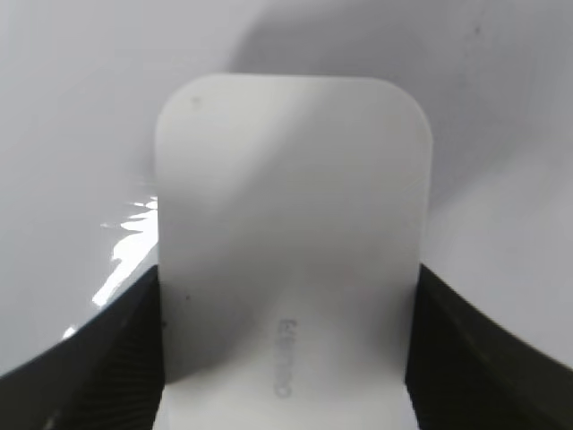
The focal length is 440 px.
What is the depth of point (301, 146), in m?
0.096
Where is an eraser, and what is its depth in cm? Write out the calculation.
Location: (291, 224)
Edges: (159, 251), (419, 251)
Size in pixels = 419 - 159 = 260 px
True size ≈ 6.0 cm
Depth = focal length * true size / size in pixels = 440 * 6.0 / 260 = 10.2 cm
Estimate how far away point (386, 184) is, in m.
0.099
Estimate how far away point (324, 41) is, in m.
0.165
